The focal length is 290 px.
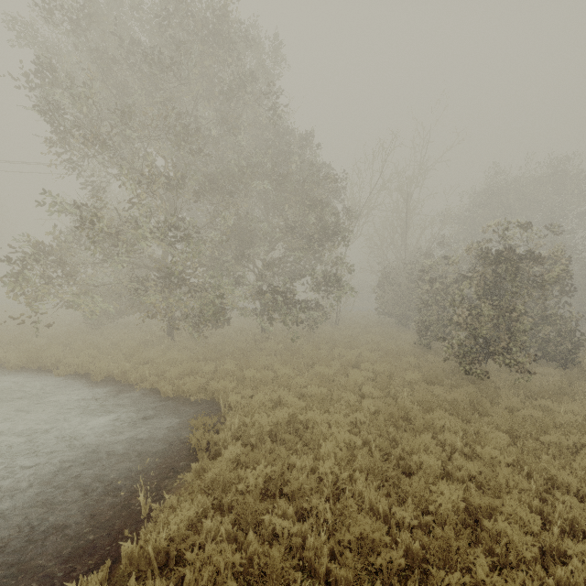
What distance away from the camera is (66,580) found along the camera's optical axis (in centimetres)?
360

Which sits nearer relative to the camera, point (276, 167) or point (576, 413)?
point (576, 413)

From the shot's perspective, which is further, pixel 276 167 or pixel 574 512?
pixel 276 167

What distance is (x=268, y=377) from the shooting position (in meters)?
9.74

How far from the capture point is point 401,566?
11.7 ft

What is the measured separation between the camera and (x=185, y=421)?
7.67 m

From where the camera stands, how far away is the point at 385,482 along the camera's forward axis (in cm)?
531

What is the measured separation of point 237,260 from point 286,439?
10.0 m

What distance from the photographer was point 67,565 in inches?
149

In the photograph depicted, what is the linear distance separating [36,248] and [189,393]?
7.75 metres

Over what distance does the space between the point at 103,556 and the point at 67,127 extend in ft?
32.3

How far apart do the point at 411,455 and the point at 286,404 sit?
3312 mm

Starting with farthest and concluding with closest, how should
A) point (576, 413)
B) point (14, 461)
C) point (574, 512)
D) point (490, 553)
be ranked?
1. point (576, 413)
2. point (14, 461)
3. point (574, 512)
4. point (490, 553)

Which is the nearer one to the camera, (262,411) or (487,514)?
(487,514)

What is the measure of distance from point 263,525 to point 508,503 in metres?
3.74

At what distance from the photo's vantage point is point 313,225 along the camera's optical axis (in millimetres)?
13773

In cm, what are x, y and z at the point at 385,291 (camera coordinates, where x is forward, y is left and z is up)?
(2294, -720, 11)

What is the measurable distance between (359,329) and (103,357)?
1510cm

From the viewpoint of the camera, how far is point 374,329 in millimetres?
20672

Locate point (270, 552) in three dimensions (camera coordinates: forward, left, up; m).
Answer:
(3.57, 0.27, -3.16)

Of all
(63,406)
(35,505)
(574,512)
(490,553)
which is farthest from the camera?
(63,406)

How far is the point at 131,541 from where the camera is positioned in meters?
4.14

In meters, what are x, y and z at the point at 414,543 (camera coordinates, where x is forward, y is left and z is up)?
(4.09, -1.70, -3.50)
